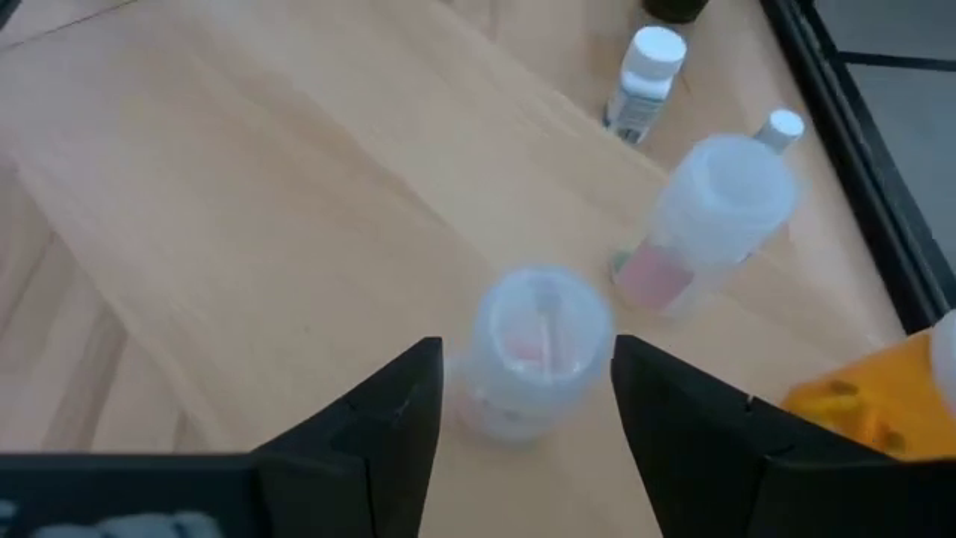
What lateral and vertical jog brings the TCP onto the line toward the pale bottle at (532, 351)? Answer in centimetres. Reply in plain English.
0.0 centimetres right and 0.4 centimetres up to line up with the pale bottle at (532, 351).
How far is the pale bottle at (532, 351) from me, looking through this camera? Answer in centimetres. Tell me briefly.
About 10.1 centimetres from the camera.
